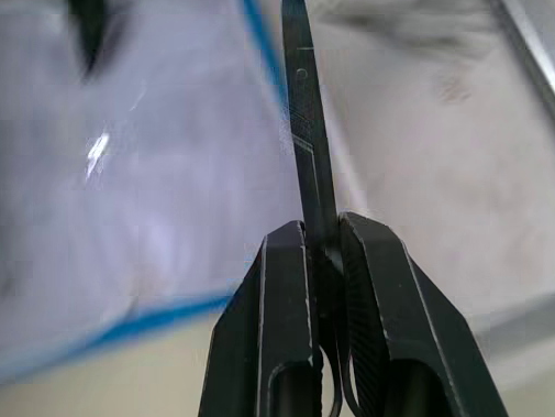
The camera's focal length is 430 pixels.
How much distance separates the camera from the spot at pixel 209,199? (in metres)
Approximately 0.189 metres.
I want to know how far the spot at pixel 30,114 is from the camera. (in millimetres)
Estimated at 182 millimetres.
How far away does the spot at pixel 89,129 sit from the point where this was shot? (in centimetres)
Maybe 18.6 centimetres.
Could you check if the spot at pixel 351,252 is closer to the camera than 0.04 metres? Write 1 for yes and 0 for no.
0
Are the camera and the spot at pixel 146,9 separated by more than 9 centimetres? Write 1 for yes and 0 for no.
1
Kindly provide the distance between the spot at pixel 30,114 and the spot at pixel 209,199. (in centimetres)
Roughly 8.4 centimetres in a straight line.
